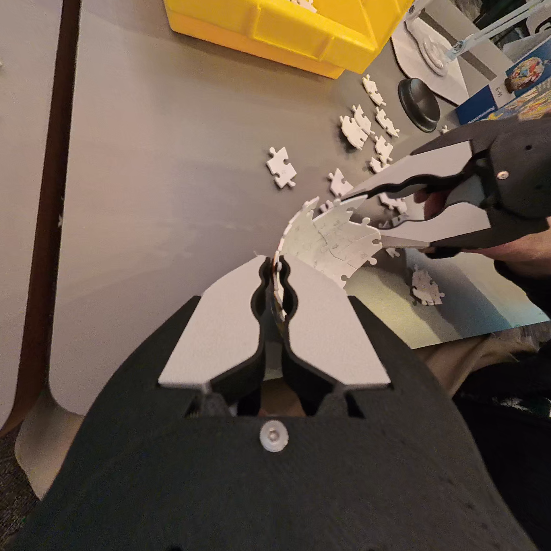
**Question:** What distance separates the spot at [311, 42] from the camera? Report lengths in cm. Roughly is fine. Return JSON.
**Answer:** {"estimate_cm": 21}

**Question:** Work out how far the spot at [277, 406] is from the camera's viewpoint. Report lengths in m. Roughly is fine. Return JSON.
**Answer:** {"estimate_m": 0.18}

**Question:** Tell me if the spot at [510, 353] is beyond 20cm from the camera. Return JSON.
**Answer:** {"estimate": true}

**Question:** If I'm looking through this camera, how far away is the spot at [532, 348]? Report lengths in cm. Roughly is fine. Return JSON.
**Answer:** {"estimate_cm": 34}

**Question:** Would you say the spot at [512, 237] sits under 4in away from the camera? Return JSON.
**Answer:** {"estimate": false}

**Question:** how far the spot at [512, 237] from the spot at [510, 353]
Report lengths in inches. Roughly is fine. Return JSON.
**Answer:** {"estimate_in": 10}

